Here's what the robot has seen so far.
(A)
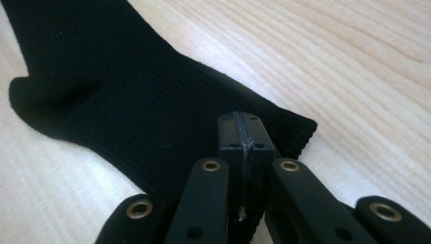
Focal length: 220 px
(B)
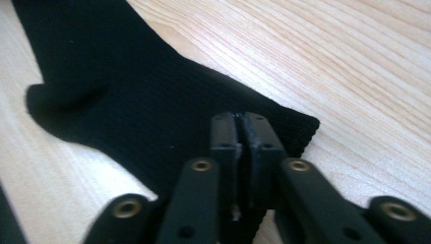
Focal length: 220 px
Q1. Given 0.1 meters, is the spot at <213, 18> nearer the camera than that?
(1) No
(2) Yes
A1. (1) No

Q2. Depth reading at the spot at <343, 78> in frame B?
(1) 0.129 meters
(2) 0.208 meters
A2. (1) 0.129 meters

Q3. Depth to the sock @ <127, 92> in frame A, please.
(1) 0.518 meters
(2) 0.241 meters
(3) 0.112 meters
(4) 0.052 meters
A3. (3) 0.112 meters

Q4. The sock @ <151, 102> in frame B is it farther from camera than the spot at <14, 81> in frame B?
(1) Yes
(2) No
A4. (2) No

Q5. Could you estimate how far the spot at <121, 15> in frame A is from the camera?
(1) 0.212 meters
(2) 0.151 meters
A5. (2) 0.151 meters

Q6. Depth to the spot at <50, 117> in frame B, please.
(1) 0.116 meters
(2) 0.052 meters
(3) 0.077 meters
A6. (1) 0.116 meters

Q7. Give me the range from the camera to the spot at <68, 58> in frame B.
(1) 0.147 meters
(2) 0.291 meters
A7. (1) 0.147 meters

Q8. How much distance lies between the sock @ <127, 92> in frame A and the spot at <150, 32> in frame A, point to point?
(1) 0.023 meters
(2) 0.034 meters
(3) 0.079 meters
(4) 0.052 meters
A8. (4) 0.052 meters

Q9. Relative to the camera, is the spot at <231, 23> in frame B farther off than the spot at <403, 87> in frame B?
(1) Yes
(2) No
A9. (1) Yes

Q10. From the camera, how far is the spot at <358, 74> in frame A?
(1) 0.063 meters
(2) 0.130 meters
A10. (2) 0.130 meters

